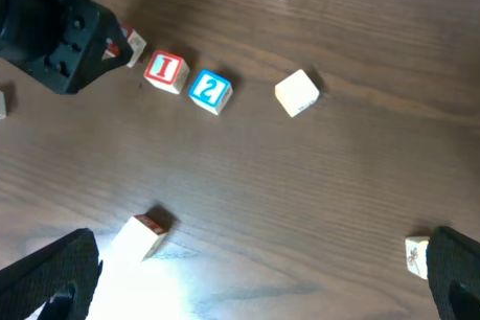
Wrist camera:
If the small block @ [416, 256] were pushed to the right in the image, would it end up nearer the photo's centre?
No
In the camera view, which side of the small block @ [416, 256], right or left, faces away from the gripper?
Right
